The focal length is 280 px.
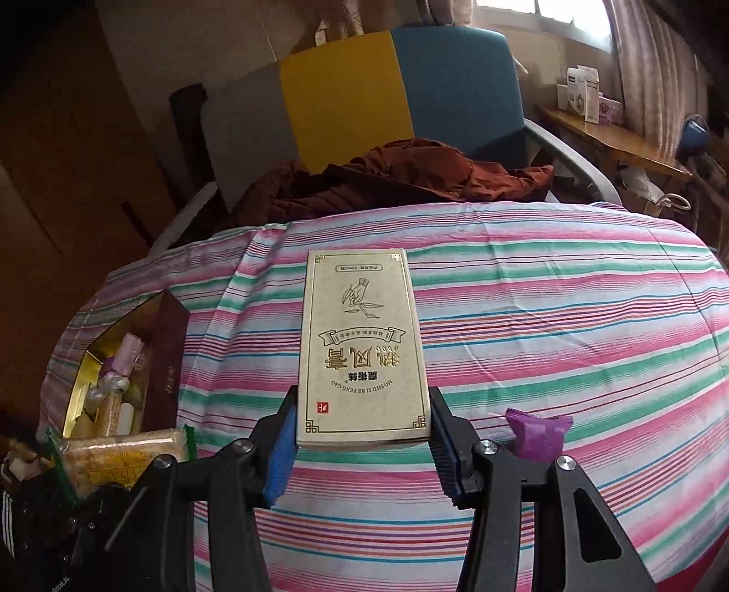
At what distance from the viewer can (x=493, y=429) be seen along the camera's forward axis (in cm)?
19.2

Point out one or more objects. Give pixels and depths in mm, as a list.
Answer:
- flat cream box (362,346): 117 mm
- brown garment (401,178): 468 mm
- open box (166,360): 277 mm

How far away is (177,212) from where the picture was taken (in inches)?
48.21

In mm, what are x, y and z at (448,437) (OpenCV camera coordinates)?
(28, 39, 85)

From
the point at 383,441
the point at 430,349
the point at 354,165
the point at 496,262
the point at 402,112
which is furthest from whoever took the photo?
the point at 402,112

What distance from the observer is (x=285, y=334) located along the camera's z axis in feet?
0.973

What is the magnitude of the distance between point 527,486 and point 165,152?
5.701 feet

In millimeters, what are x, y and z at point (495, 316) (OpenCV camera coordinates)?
(131, -3, 256)

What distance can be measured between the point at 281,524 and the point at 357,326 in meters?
0.180

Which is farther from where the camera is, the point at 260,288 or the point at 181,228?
the point at 181,228

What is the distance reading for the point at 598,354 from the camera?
0.653ft

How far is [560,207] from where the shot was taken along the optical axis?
33.8cm

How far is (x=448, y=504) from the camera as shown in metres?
0.164

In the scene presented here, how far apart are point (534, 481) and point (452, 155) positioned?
0.534 metres

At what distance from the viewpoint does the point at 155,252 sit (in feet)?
2.180

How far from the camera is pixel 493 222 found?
0.340 metres

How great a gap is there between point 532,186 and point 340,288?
52.4cm

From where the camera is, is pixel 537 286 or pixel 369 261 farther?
pixel 537 286
